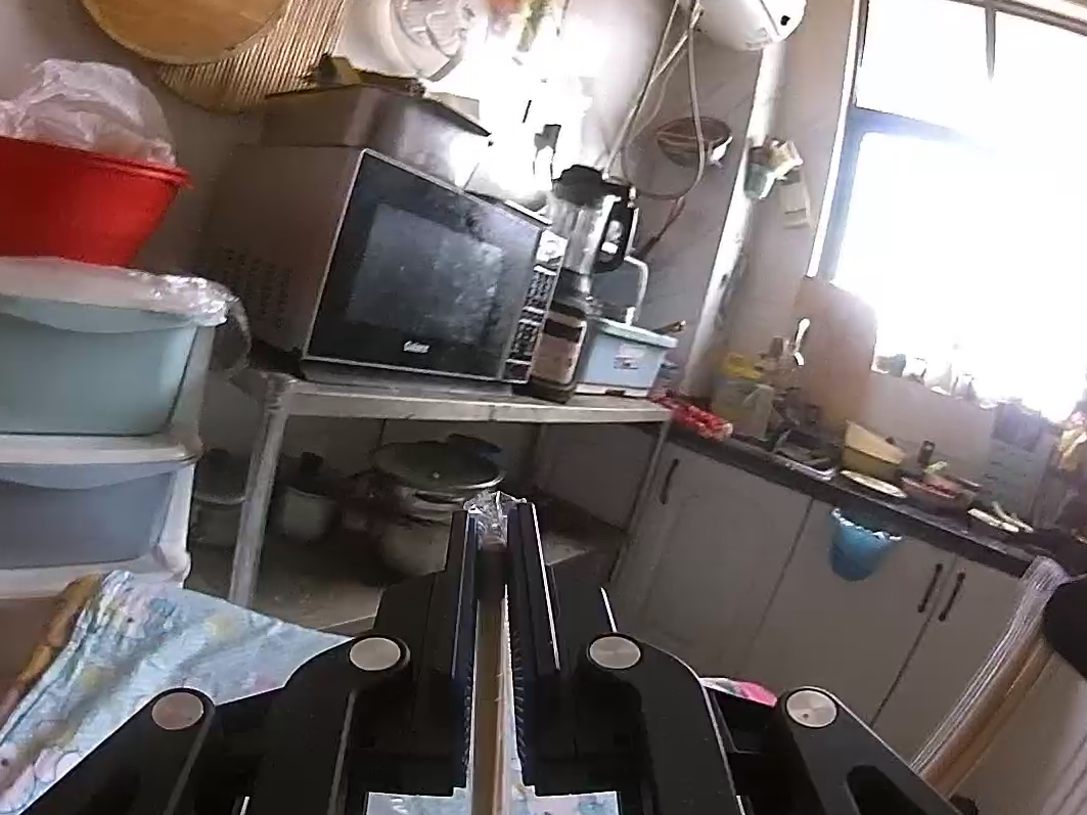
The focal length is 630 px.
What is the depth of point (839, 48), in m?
1.797
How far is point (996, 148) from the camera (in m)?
1.543
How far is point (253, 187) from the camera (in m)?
0.819
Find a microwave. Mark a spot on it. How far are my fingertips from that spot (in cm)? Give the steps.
Where the fingertips would meet: at (479, 548), depth ≈ 13.1 cm
Microwave: at (360, 260), depth ≈ 73.6 cm
Ahead = object depth − fingertip depth = 73.6 − 13.1 = 60.5 cm
Right of the fingertips ≈ -14.3 cm
Down from the fingertips ≈ -18.3 cm
Straight-line distance = √(ahead² + right² + down²) = √(60.5² + (-14.3)² + (-18.3)²) = 64.8 cm
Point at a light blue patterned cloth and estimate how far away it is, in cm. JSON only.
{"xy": [138, 638], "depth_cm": 46.9}
